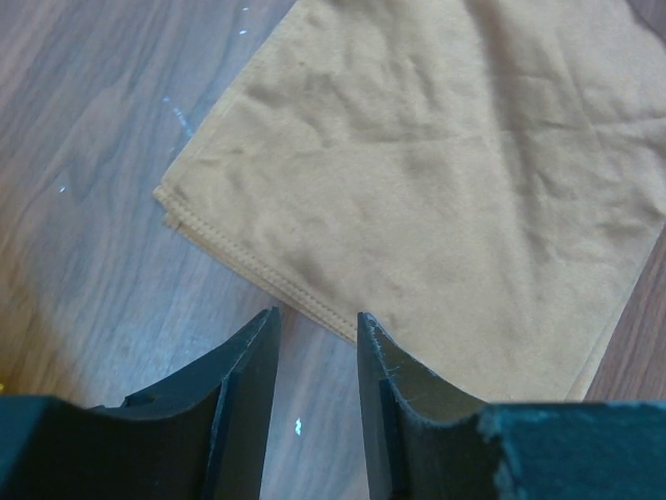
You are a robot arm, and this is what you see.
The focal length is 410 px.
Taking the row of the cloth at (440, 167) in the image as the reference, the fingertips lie below it.
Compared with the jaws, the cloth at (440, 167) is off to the right.
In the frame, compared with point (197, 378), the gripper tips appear higher.
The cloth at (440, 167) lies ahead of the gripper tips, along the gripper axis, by 10 centimeters.
